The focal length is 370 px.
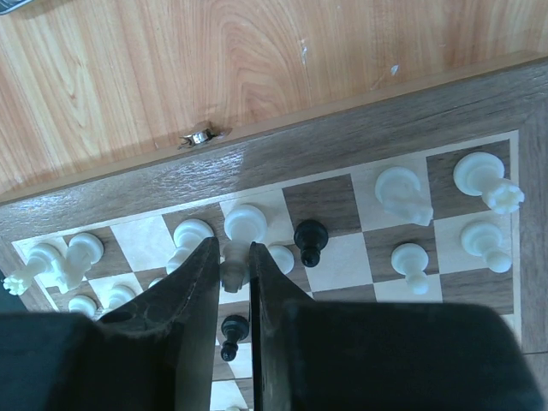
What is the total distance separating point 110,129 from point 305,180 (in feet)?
0.347

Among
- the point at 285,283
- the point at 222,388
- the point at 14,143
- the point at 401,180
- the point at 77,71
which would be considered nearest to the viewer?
the point at 285,283

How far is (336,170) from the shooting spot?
6.30 inches

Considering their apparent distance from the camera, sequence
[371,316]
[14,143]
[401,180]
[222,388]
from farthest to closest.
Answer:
[222,388], [14,143], [401,180], [371,316]

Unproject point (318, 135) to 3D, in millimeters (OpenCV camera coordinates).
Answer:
(18, -29, 154)

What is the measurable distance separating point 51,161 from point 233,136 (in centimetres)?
11.3

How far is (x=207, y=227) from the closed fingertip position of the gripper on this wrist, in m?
0.031

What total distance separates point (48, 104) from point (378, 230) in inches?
7.00

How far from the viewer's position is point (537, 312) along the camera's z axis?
0.183m

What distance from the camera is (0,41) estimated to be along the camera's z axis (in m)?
0.170

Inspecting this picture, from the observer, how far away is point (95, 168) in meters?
0.194

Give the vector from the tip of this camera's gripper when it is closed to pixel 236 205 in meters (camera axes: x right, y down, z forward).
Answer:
(-0.001, -0.017, 0.023)

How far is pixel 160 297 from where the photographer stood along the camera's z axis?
85 mm

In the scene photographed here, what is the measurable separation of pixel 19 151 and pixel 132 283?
9.9 centimetres

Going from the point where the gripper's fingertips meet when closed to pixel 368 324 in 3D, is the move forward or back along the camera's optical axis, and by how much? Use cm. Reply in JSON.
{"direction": "back", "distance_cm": 11.5}

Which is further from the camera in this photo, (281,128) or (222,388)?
(222,388)

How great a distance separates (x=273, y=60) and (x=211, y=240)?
0.279 feet

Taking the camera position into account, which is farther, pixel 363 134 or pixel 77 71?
pixel 77 71

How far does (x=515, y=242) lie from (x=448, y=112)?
6.9cm

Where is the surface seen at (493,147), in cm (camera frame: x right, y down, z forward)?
(8.6, -2.3, 15.0)

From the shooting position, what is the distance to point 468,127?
147 mm

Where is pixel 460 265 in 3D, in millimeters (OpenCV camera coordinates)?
(86, 27, 175)

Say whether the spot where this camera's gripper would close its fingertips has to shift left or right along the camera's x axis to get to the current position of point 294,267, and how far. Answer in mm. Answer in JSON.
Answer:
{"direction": "right", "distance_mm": 26}

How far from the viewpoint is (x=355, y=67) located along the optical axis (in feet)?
0.537

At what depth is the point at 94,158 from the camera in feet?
0.640

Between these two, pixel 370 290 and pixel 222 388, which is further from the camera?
pixel 222 388

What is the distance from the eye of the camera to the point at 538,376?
0.661ft
